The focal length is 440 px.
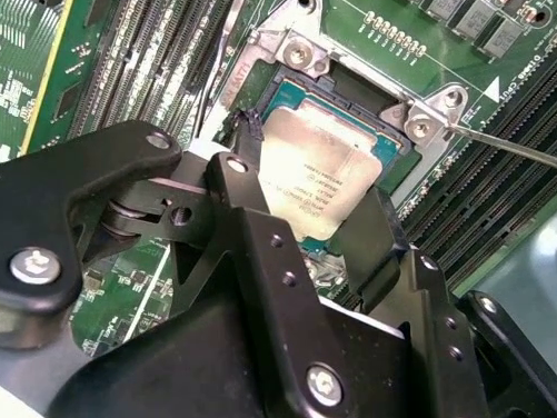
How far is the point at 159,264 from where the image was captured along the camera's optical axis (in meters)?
0.18

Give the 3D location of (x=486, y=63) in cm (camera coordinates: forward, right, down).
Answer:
(13.6, 6.5, -4.5)

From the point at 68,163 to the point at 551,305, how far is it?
0.520ft

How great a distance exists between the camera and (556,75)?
0.13m

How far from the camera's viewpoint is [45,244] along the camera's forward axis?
0.224 ft

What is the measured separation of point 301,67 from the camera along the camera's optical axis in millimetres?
134

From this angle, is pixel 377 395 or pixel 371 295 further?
pixel 371 295

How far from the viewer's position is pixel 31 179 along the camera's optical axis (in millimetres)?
78

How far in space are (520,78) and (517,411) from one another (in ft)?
0.33

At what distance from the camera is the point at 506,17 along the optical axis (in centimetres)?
12.5

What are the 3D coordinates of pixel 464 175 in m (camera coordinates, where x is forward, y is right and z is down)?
(0.155, 0.065, -0.012)

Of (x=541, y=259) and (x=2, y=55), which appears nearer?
(x=2, y=55)

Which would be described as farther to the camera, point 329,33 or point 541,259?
point 541,259

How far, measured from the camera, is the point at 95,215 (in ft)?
0.30

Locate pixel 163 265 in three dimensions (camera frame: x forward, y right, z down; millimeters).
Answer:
(184, -48, 23)

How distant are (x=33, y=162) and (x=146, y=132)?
1.20 inches

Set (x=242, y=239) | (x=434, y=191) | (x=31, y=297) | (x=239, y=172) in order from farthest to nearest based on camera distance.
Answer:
(x=434, y=191) → (x=239, y=172) → (x=242, y=239) → (x=31, y=297)

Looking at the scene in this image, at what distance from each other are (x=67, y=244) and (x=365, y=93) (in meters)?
0.10

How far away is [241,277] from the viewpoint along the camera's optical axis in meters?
0.08

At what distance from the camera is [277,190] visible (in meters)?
0.15

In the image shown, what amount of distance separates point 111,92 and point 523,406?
0.464 ft

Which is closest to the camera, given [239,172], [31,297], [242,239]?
[31,297]

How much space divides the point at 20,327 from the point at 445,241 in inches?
5.86
